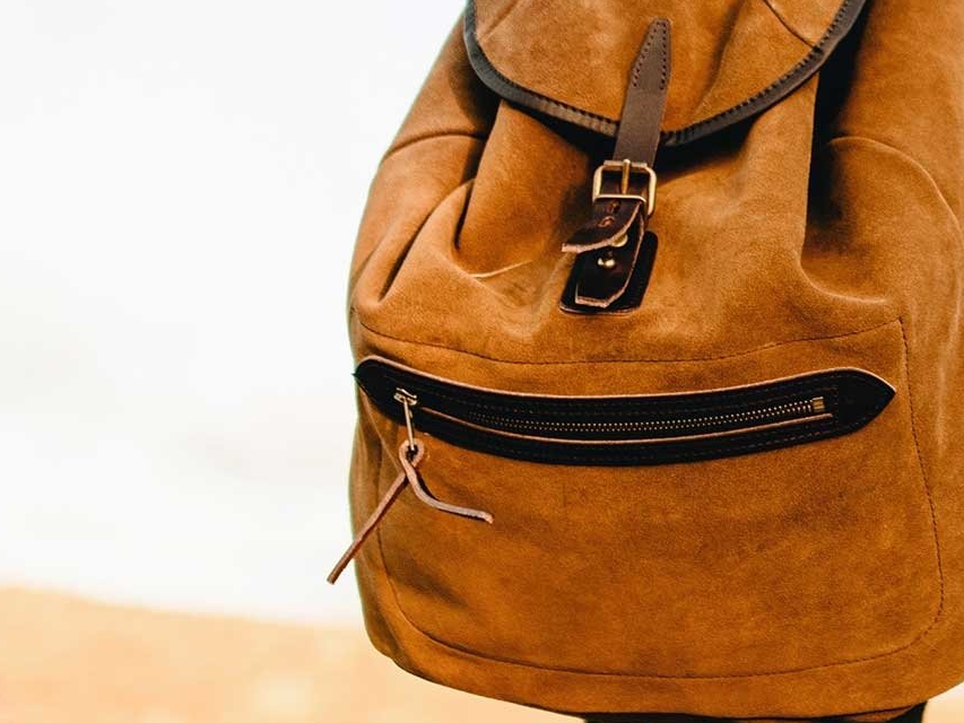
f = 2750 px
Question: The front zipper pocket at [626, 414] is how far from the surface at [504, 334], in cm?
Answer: Straight-line distance, the surface at [504, 334] to the front zipper pocket at [626, 414]: 6.4 centimetres.

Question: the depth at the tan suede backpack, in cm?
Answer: The camera sees the tan suede backpack at a depth of 116.6 centimetres.

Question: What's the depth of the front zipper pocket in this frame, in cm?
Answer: The range from the camera to the front zipper pocket is 115.2 centimetres.

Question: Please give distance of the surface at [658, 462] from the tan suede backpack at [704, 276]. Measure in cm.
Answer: Straight-line distance, the surface at [658, 462] to the tan suede backpack at [704, 276]: 8.2 centimetres.

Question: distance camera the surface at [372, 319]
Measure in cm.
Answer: Along the camera's viewing axis, the surface at [372, 319] is 118.9 centimetres out.

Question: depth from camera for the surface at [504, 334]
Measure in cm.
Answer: Seen from the camera, the surface at [504, 334] lies at a depth of 117.0 centimetres.

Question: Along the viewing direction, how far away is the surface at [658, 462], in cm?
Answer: The surface at [658, 462] sits 115.5 centimetres from the camera.

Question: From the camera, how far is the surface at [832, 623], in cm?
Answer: The surface at [832, 623] has a depth from the camera of 116.2 centimetres.

